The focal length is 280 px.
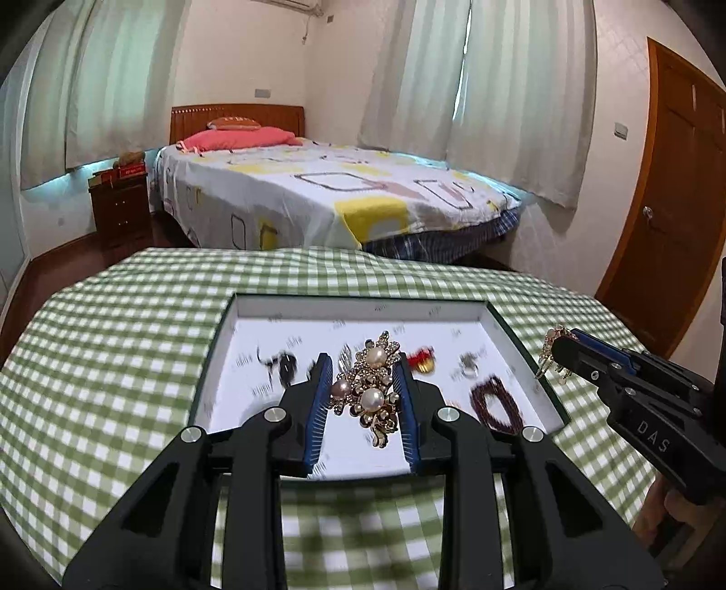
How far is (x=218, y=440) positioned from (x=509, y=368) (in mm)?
320

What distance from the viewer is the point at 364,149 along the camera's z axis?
6.650ft

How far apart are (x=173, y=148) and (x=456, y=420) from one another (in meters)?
2.269

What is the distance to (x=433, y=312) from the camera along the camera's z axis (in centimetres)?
35.2

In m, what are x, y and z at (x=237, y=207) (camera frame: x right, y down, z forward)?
(-0.366, -0.251, 0.735)

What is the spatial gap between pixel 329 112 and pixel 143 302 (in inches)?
100.62

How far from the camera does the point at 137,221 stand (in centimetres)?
143.2

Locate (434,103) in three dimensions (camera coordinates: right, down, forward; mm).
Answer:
(470, -1254, 1504)

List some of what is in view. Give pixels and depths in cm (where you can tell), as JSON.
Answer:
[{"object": "dark red bead bracelet", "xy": [494, 404]}, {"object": "green checked cloth", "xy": [112, 354]}, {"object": "wooden door", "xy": [676, 191]}, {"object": "bed", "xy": [327, 195], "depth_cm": 57.5}, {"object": "dark nightstand", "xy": [120, 211]}, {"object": "green tray", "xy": [363, 305], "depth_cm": 33.2}]

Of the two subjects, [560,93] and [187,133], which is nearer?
[560,93]

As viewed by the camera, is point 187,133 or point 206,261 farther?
point 187,133

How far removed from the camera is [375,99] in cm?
178.0

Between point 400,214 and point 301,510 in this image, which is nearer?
point 301,510

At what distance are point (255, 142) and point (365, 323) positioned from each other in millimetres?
1921

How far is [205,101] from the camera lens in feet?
5.436

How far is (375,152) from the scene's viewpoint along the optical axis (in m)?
1.879

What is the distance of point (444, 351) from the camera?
31.1 centimetres

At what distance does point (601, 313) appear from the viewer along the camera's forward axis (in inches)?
18.33
